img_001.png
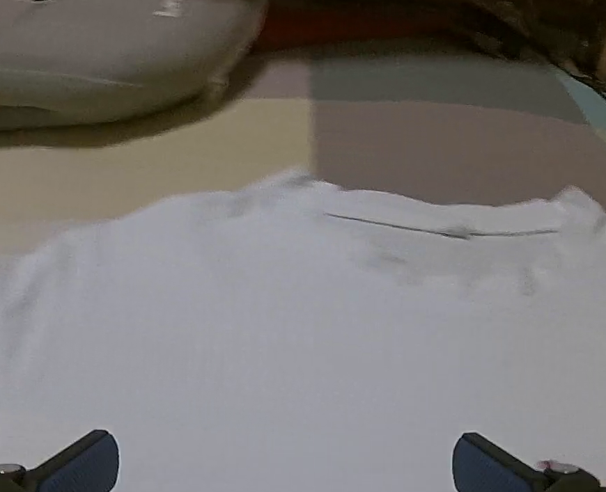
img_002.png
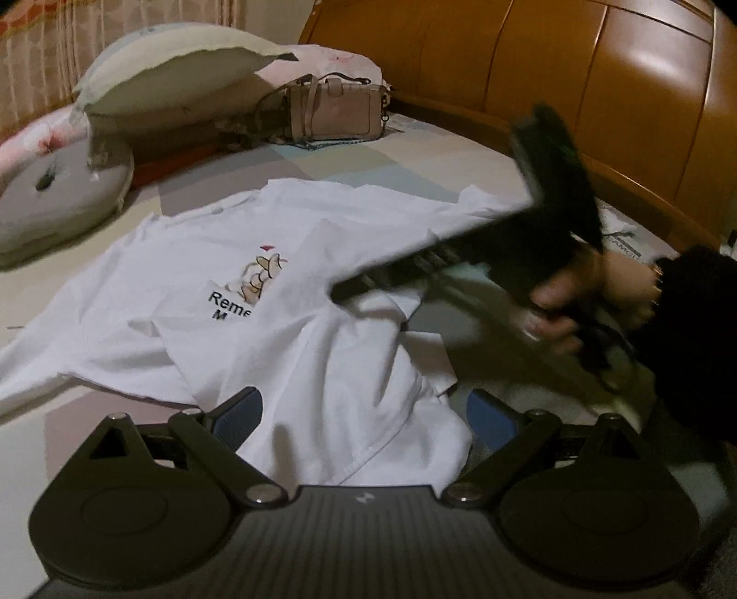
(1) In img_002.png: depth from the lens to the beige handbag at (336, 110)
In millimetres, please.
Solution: approx. 643mm
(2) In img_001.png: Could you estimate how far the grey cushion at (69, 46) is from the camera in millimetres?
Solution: approx. 314mm
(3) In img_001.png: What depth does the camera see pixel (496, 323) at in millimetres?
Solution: approx. 232mm
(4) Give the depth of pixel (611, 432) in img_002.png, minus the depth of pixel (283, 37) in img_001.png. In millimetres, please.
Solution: -367mm
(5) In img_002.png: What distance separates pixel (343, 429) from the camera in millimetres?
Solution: approx. 174mm
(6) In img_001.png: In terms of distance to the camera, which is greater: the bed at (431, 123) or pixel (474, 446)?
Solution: the bed at (431, 123)
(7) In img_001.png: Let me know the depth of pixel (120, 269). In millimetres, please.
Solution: approx. 250mm
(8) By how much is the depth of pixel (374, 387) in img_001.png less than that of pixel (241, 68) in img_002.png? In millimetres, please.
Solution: 311mm
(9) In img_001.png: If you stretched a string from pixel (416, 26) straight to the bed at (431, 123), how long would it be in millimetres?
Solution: approx. 179mm
